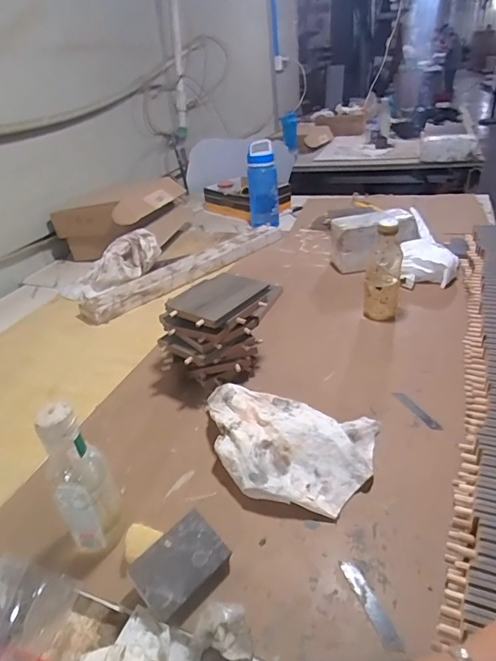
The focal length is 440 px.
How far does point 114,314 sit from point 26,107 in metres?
0.889

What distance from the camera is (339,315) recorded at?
101.6 centimetres

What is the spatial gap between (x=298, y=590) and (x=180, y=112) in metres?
2.301

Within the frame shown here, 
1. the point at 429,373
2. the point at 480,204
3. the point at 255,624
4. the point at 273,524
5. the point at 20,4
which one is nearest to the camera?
the point at 255,624

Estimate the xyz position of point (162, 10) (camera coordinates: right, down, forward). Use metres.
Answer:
(-0.387, -1.457, 2.016)

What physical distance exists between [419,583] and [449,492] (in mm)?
147

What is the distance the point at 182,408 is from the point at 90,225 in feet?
2.978

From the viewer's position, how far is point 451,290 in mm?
1063

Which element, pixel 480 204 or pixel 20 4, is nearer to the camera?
pixel 20 4

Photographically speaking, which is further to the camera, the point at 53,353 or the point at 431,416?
the point at 53,353

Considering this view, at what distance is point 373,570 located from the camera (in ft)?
1.649

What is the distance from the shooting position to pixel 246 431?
636mm

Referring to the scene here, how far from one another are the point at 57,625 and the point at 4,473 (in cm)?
27.0

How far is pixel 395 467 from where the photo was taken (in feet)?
2.067

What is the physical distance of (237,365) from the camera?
81.1 cm

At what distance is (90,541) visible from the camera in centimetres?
53.9

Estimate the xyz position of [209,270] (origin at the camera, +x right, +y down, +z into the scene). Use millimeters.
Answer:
(-114, -174, 1292)

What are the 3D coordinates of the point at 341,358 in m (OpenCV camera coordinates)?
(0.187, 0.055, 0.881)

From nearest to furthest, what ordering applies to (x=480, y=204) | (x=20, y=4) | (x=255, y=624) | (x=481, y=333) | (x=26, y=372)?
(x=255, y=624) < (x=481, y=333) < (x=26, y=372) < (x=20, y=4) < (x=480, y=204)

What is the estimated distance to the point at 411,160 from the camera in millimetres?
2491

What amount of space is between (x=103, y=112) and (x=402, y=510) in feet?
5.934

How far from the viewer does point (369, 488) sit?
59.5cm

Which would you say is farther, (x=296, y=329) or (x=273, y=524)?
(x=296, y=329)
